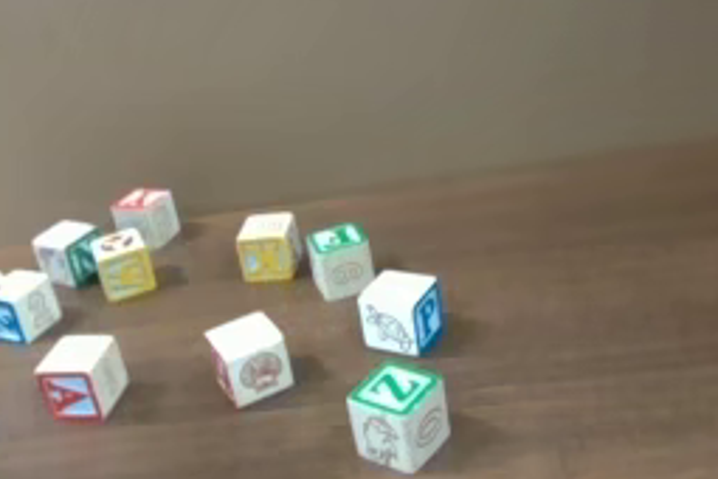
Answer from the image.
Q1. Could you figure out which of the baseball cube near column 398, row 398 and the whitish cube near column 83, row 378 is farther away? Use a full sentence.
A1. Out of the baseball cube near column 398, row 398 and the whitish cube near column 83, row 378, the one further from the camera is the whitish cube.

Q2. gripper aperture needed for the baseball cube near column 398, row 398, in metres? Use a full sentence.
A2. The estimated width of the baseball cube near column 398, row 398 is 0.038 metres.

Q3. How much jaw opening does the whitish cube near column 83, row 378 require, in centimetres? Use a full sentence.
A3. Measured across, the whitish cube near column 83, row 378 comes to 4.2 centimetres.

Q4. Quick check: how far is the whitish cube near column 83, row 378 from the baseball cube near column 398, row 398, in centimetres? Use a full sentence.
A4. The baseball cube near column 398, row 398 lies at a distance from the whitish cube near column 83, row 378 of about 15.8 centimetres.

